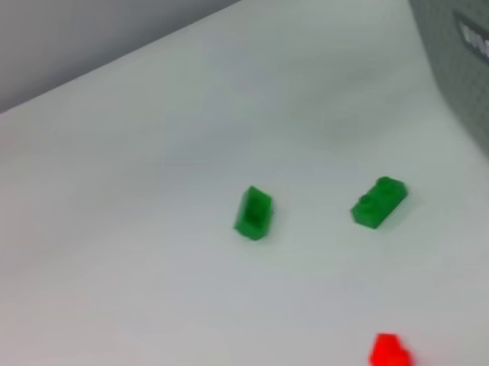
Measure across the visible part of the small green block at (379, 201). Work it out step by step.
Physical size ~ 3.3 cm
Endpoints: (359, 223), (398, 181)
Apparent size = sqrt((398 - 359)**2 + (223 - 181)**2) = 57 px
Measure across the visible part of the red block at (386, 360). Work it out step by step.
Physical size ~ 1.9 cm
Endpoints: (369, 360), (411, 360)
Apparent size = 411 - 369 = 42 px
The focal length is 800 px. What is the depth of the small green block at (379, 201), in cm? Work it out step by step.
Distance = focal length * physical size / apparent size = 800 * 3.3 / 57 = 46.3 cm
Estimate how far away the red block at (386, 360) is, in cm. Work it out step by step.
Distance = focal length * physical size / apparent size = 800 * 1.9 / 42 = 36.2 cm
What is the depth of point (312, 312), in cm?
41.4
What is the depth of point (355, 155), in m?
0.513
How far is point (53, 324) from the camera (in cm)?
48.4
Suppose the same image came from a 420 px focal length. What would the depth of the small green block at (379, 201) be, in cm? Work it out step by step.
Distance = focal length * physical size / apparent size = 420 * 3.3 / 57 = 24.3 cm
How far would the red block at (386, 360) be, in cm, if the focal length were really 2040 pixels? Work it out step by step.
Distance = focal length * physical size / apparent size = 2040 * 1.9 / 42 = 92.3 cm
